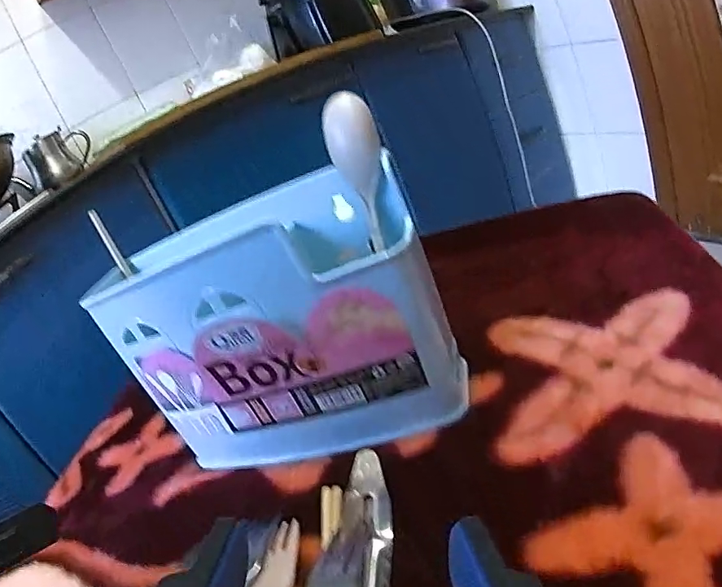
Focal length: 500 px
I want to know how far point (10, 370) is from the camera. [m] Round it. Maybe 0.58 meters.
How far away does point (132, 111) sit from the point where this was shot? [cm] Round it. 113 centimeters from the camera.
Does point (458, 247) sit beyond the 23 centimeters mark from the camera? Yes.
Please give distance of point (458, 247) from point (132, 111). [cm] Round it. Just about 104 centimeters.
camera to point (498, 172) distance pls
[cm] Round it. It's 127 centimeters away.
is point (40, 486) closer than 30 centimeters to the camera No.
